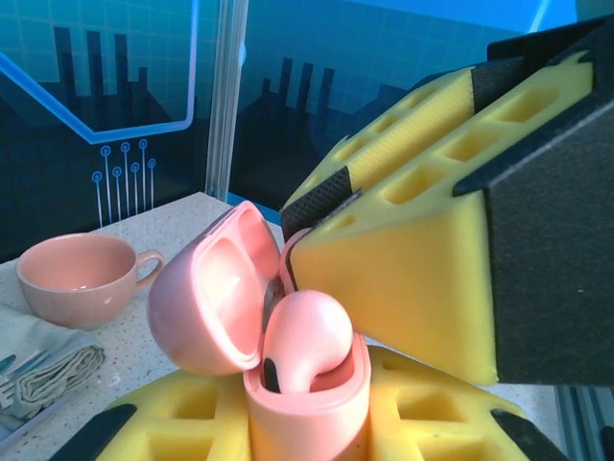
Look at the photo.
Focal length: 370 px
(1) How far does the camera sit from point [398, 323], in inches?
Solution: 2.6 in from the camera.
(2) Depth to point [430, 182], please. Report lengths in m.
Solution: It's roughly 0.066 m from the lens.
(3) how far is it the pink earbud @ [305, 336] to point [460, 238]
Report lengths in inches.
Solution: The distance is about 1.1 in.
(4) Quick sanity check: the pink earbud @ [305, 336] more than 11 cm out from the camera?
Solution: no
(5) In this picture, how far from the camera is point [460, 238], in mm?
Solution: Around 53 mm.
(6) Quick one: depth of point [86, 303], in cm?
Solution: Point [86, 303] sits about 38.3 cm away.
